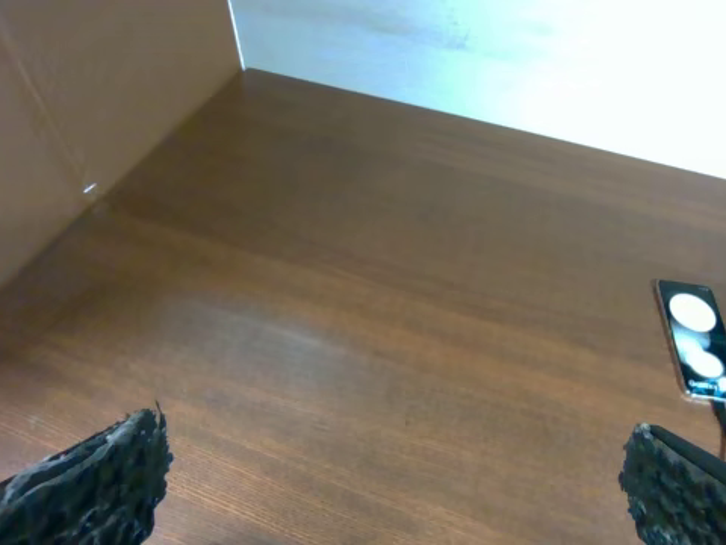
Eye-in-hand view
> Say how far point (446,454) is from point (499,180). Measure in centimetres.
about 43.8 centimetres
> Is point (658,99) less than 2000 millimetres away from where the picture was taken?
yes
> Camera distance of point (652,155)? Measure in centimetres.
about 77.9 centimetres
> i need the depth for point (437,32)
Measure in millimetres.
about 767 millimetres
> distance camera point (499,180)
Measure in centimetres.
about 74.1 centimetres
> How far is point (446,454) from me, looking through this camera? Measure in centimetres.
about 46.7 centimetres
